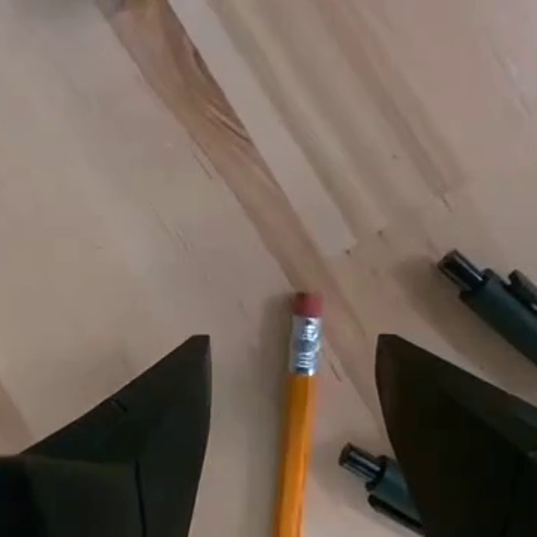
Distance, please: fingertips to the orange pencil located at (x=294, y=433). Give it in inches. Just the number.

1.0

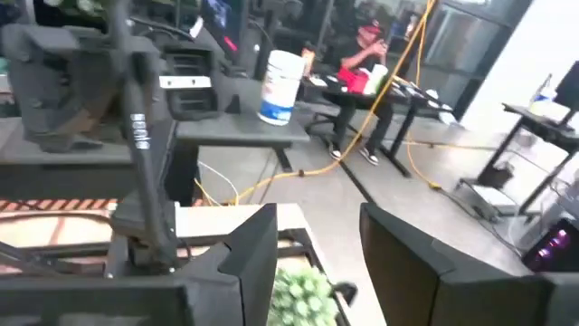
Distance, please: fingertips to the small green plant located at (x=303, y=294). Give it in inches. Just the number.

16.8

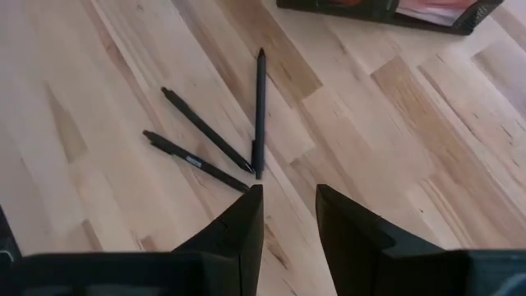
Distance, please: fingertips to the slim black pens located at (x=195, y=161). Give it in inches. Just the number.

7.8

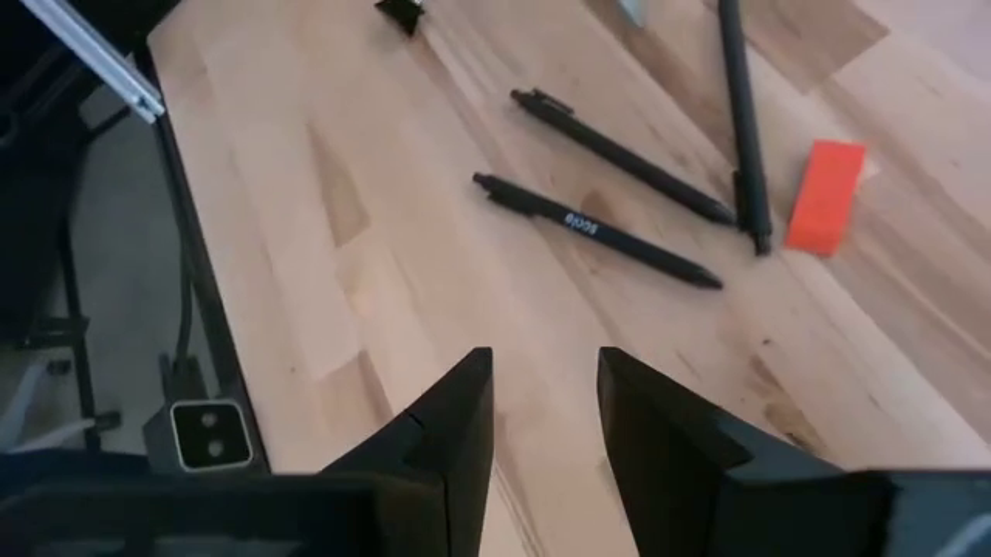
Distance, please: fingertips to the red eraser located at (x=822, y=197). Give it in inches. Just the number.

6.4

